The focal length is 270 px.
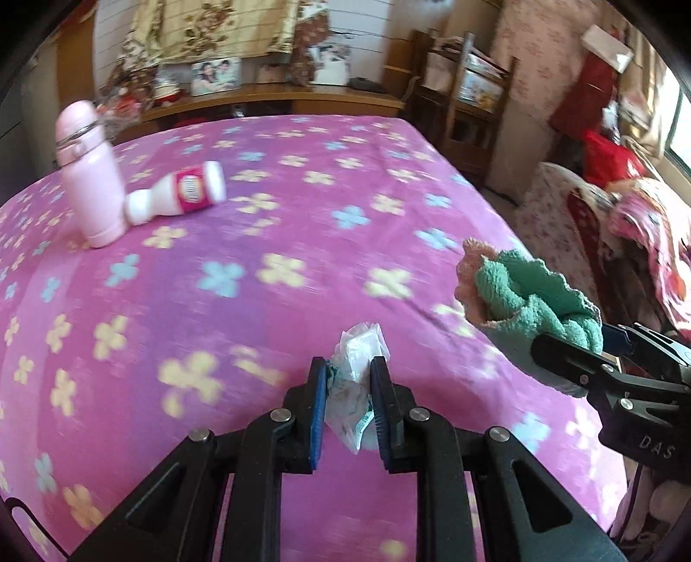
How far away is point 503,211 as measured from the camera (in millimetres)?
1278

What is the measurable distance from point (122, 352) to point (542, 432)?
333mm

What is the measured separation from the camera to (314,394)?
0.274 ft

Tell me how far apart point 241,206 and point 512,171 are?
5.283 ft

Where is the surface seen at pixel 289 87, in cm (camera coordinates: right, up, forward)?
(-27.7, 104.9, 100.2)

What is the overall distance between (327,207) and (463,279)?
17.9 centimetres

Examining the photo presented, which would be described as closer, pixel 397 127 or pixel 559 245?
pixel 397 127

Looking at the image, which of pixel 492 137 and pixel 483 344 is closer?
pixel 483 344

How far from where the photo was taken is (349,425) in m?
0.11

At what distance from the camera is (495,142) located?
1107 millimetres

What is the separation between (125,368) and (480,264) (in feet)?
0.81

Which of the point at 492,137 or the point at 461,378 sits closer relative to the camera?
the point at 461,378

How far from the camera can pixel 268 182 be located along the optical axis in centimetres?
29.7

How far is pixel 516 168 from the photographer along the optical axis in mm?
1203

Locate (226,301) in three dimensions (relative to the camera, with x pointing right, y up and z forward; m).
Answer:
(-0.089, -0.003, 0.187)

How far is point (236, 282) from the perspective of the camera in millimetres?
198

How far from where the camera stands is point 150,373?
0.14 metres
